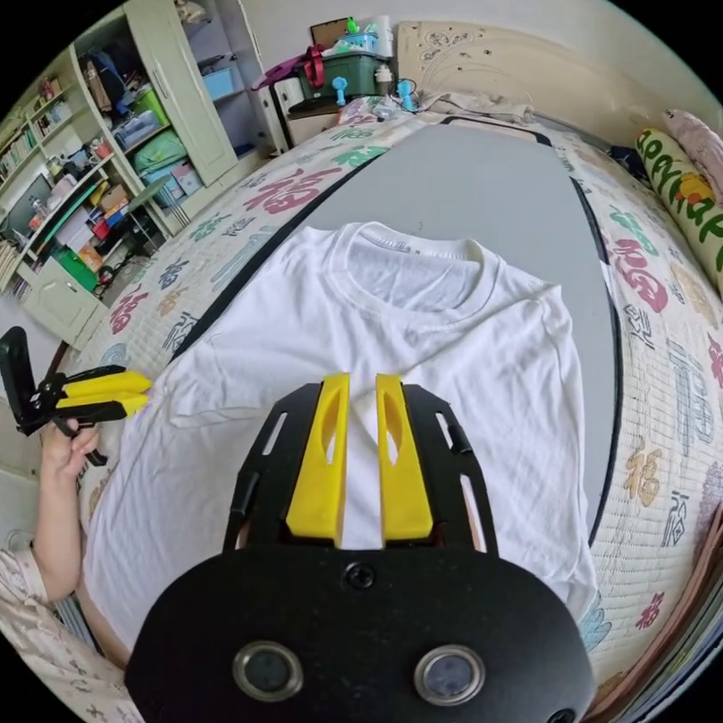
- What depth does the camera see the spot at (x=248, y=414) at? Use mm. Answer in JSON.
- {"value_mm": 256}
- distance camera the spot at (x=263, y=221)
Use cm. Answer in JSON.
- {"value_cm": 48.4}
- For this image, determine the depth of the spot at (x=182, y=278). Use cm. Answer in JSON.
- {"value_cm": 44.5}
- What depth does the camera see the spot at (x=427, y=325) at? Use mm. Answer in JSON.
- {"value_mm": 270}
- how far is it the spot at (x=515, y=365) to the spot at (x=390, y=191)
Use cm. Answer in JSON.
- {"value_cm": 40.5}
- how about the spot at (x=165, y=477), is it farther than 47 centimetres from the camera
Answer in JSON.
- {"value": false}
